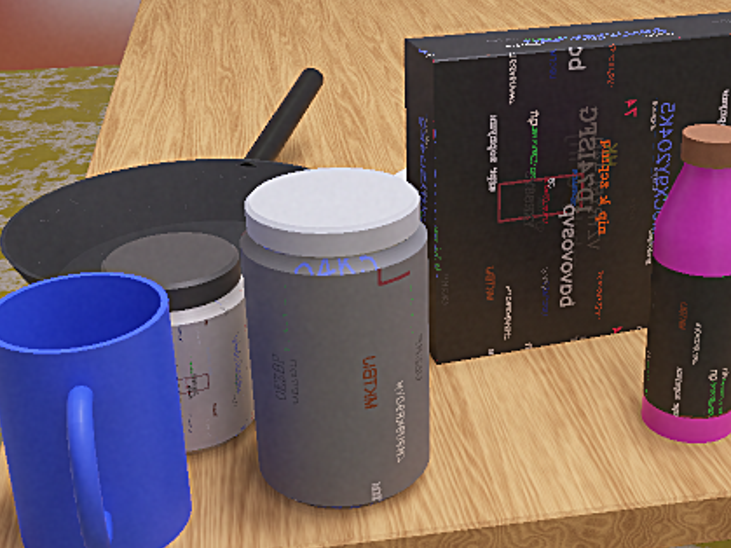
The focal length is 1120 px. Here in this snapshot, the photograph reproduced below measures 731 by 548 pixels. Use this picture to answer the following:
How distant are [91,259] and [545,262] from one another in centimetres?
33.8

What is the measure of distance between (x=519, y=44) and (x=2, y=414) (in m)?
0.33

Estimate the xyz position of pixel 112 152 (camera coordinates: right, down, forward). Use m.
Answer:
(-0.230, -0.111, 1.036)

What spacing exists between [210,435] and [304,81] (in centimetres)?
47.1

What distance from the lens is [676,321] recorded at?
55.1cm

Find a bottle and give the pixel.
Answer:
(700,292)

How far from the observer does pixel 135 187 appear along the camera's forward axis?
0.86 metres

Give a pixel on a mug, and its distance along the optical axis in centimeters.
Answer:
[119, 411], 48.0 centimeters

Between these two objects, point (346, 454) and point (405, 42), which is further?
point (405, 42)

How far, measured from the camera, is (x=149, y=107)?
116.7cm

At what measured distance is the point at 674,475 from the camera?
55.0cm

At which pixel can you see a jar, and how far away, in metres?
(337, 334), 0.493 metres

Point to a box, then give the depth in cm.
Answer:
[597, 161], 63.2 cm

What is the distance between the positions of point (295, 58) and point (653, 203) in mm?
763

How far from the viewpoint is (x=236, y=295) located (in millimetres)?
571

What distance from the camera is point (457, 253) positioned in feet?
2.08

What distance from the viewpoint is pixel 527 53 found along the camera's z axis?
0.59 meters

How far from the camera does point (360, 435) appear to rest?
0.52m

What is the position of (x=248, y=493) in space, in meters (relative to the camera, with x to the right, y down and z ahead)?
(-0.057, 0.107, 0.555)

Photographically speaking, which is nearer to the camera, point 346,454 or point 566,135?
point 346,454
